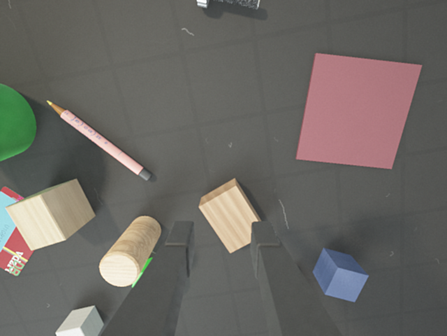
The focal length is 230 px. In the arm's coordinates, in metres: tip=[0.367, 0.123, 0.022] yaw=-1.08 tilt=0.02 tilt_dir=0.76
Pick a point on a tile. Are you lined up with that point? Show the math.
Tile: at (356, 110)
Going straight down, the gripper lands at: (223, 168)
Error right in the picture ≈ 0.112 m
Error up in the picture ≈ 0.053 m
Picture right, in the arm's axes = (cos(yaw), sin(yaw)) = (cos(-1.08), sin(-1.08)) = (0.471, -0.882)
Picture up, in the arm's axes = (-sin(yaw), cos(yaw)) = (0.882, 0.471)
Move = error right · picture right + error up · picture up = 0.112 · (0.471, -0.882) + 0.053 · (0.882, 0.471) = (0.099, -0.074) m
New position = tip + move = (0.367, 0.123) + (0.099, -0.074) = (0.466, 0.049) m
Length of the move = √(0.099² + (-0.074)²) = 0.124 m
Lined up (within 0.02 m)? 0.124 ≥ 0.02, so no
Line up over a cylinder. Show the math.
Cylinder: at (130, 252)
Going straight down, the gripper lands at: (223, 168)
Error right in the picture ≈ -0.069 m
Error up in the picture ≈ -0.050 m
Picture right, in the arm's axes = (cos(yaw), sin(yaw)) = (cos(-1.08), sin(-1.08)) = (0.471, -0.882)
Picture up, in the arm's axes = (-sin(yaw), cos(yaw)) = (0.882, 0.471)
Move = error right · picture right + error up · picture up = -0.069 · (0.471, -0.882) + (-0.050) · (0.882, 0.471) = (-0.077, 0.037) m
New position = tip + move = (0.367, 0.123) + (-0.077, 0.037) = (0.290, 0.160) m
Length of the move = √((-0.077)² + 0.037²) = 0.085 m
Lined up before the move (within 0.02 m)? 0.085 ≥ 0.02, so no
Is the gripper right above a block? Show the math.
Block: at (230, 214)
Going straight down, the gripper lands at: (223, 168)
Error right in the picture ≈ 0.005 m
Error up in the picture ≈ -0.035 m
Picture right, in the arm's axes = (cos(yaw), sin(yaw)) = (cos(-1.08), sin(-1.08)) = (0.471, -0.882)
Picture up, in the arm's axes = (-sin(yaw), cos(yaw)) = (0.882, 0.471)
Move = error right · picture right + error up · picture up = 0.005 · (0.471, -0.882) + (-0.035) · (0.882, 0.471) = (-0.029, -0.021) m
New position = tip + move = (0.367, 0.123) + (-0.029, -0.021) = (0.338, 0.102) m
Length of the move = √((-0.029)² + (-0.021)²) = 0.036 m
Lined up (within 0.02 m)? 0.036 ≥ 0.02, so no
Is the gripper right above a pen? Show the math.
Pen: at (102, 142)
Going straight down, the gripper lands at: (223, 168)
Error right in the picture ≈ -0.106 m
Error up in the picture ≈ 0.024 m
Picture right, in the arm's axes = (cos(yaw), sin(yaw)) = (cos(-1.08), sin(-1.08)) = (0.471, -0.882)
Picture up, in the arm's axes = (-sin(yaw), cos(yaw)) = (0.882, 0.471)
Move = error right · picture right + error up · picture up = -0.106 · (0.471, -0.882) + 0.024 · (0.882, 0.471) = (-0.029, 0.105) m
New position = tip + move = (0.367, 0.123) + (-0.029, 0.105) = (0.338, 0.228) m
Length of the move = √((-0.029)² + 0.105²) = 0.109 m
Lined up (within 0.02 m)? 0.109 ≥ 0.02, so no
